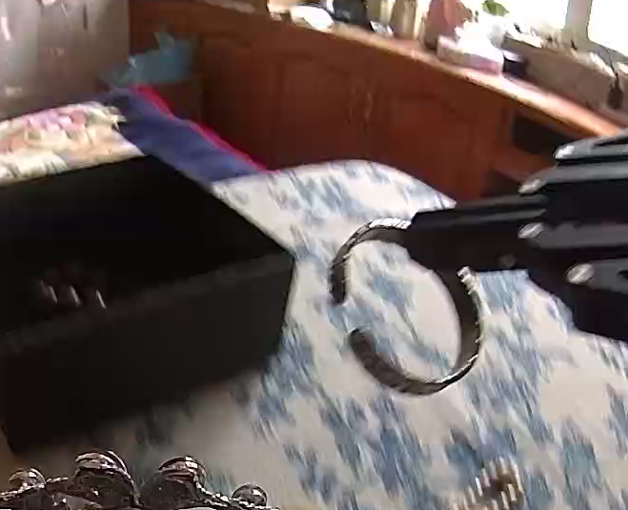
**Question:** how much further is the point at (x=93, y=93) than the point at (x=281, y=414) from the cam
Options: 280.3cm | 188.9cm
**Answer:** 188.9cm

**Question:** What distance is the point at (x=483, y=503) from the camera at?
Options: 39.3cm | 69.6cm | 22.2cm | 123.2cm
**Answer:** 22.2cm

**Question:** i need the depth for the point at (x=439, y=177)
Options: 147.1cm | 83.1cm | 260.5cm | 46.9cm
**Answer:** 147.1cm

**Question:** closer one? the point at (x=623, y=494) / the point at (x=550, y=138)
Options: the point at (x=623, y=494) | the point at (x=550, y=138)
**Answer:** the point at (x=623, y=494)

